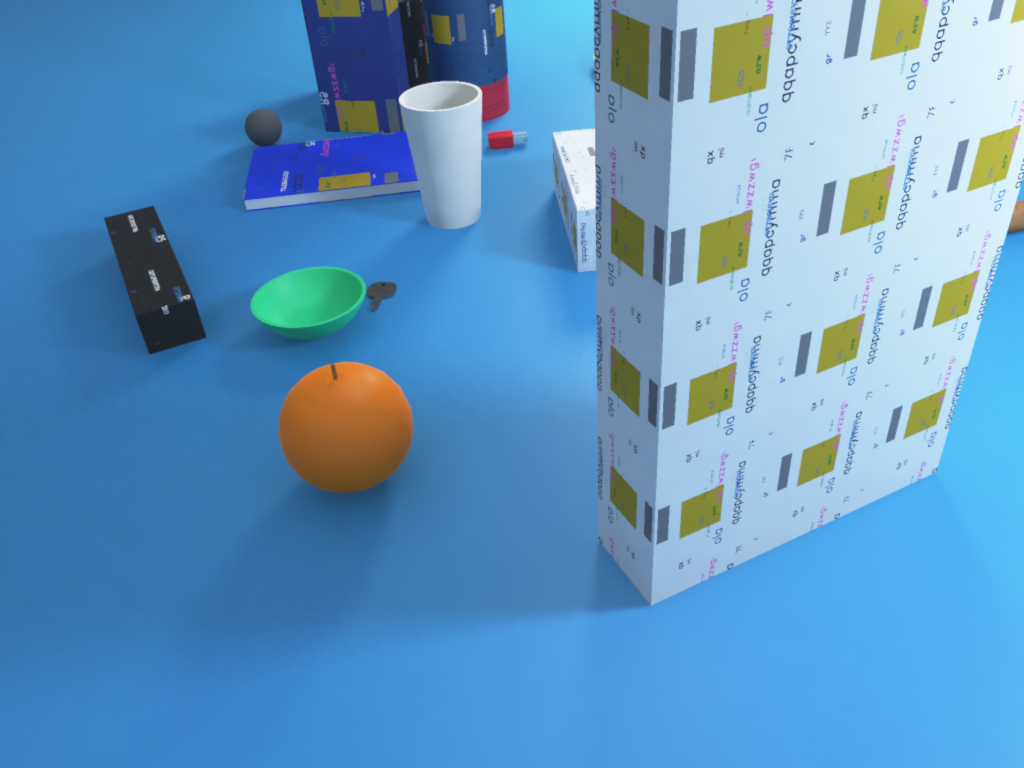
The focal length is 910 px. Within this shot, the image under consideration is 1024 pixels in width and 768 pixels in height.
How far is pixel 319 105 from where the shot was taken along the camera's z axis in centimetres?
110.5

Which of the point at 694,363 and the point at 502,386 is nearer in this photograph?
the point at 694,363

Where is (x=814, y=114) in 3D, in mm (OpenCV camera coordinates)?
(115, -103, 348)

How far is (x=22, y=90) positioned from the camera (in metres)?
1.222

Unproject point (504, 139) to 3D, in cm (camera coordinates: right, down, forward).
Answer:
(-0.8, -25.6, 95.8)

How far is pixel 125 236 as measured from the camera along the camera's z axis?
77.7 centimetres

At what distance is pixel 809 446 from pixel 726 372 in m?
0.091

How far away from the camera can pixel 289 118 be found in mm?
1076

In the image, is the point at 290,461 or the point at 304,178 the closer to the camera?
the point at 290,461

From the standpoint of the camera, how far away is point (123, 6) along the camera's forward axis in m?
1.545

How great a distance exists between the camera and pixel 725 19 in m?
0.307

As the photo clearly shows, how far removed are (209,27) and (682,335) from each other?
1275mm

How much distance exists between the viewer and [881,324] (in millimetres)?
439

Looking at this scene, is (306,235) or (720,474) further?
(306,235)

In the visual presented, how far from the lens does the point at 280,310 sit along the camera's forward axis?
720 mm

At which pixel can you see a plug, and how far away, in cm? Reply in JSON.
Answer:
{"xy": [506, 139], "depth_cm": 95.8}

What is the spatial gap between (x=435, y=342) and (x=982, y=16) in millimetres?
421

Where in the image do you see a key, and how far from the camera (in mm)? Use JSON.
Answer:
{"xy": [380, 293], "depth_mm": 741}

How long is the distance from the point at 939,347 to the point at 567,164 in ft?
1.301
